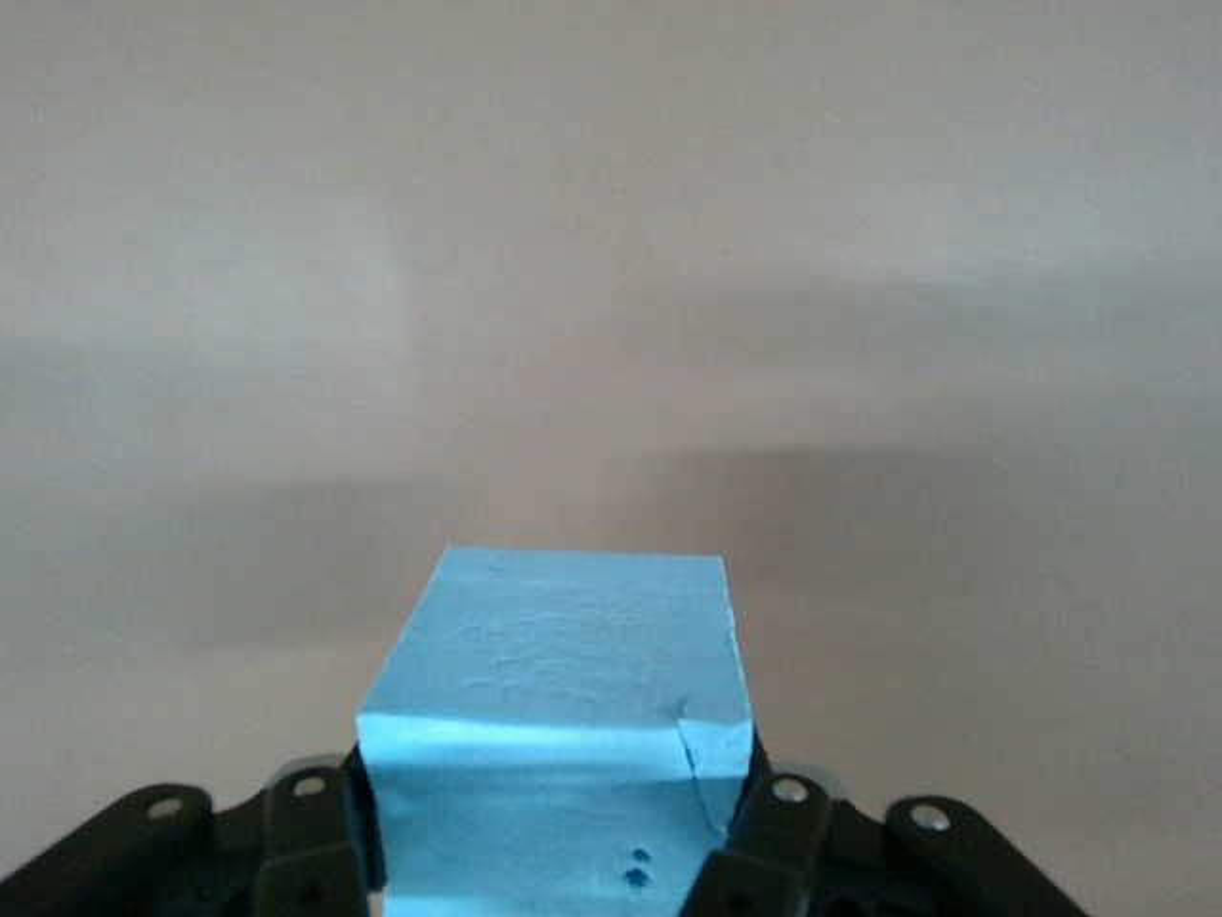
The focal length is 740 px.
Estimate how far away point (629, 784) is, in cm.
11.3
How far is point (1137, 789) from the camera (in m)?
0.361
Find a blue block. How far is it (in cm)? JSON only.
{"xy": [554, 721], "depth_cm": 11.2}
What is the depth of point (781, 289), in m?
0.309
